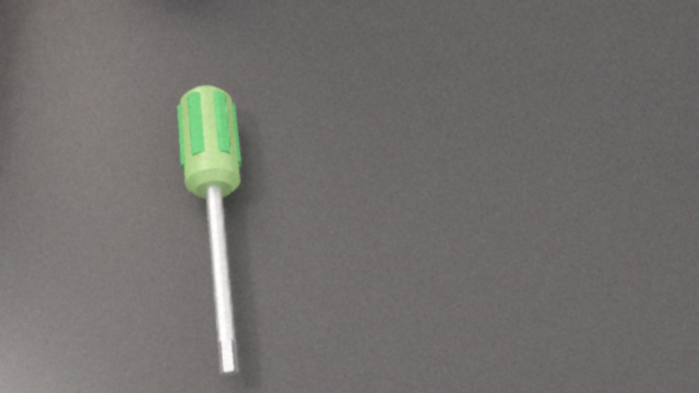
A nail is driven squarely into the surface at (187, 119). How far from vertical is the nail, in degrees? 52°
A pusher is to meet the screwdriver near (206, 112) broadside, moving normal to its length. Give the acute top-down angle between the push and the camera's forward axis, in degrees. 81°
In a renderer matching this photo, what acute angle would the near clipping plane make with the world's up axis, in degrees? 61°
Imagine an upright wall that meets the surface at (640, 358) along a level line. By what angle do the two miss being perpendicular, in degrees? 0°
